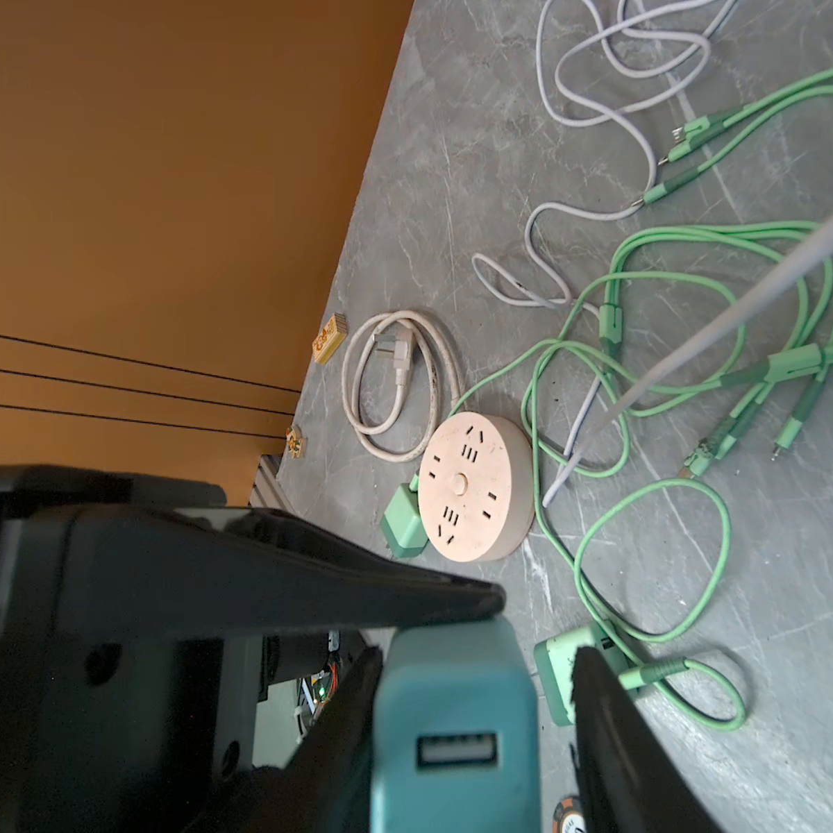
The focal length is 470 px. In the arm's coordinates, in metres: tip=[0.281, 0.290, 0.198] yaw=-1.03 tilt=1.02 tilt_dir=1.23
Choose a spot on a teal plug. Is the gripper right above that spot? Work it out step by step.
Teal plug: pixel (449, 672)
Where the gripper would land: (764, 597)
Error right in the image ≈ 0.013 m, after correcting for the viewing angle (in raw pixels, the point is left of the landing spot)
Error up in the image ≈ 0.005 m, after correcting for the viewing angle (in raw pixels, the point is below the landing spot)
Image right, in the arm's axes = (cos(yaw), sin(yaw)) = (cos(-1.03), sin(-1.03)) = (0.515, -0.857)
Image up, in the arm's axes = (-sin(yaw), cos(yaw)) = (0.857, 0.515)
Move = error right × image right + error up × image up = 0.013 × (0.515, -0.857) + 0.005 × (0.857, 0.515) = (0.011, -0.009) m
New position = tip + move = (0.281, 0.290) + (0.011, -0.009) = (0.292, 0.281) m
Length of the move = √(0.011² + (-0.009)²) = 0.014 m
Lined up (within 0.02 m)? 0.014 < 0.02, so yes
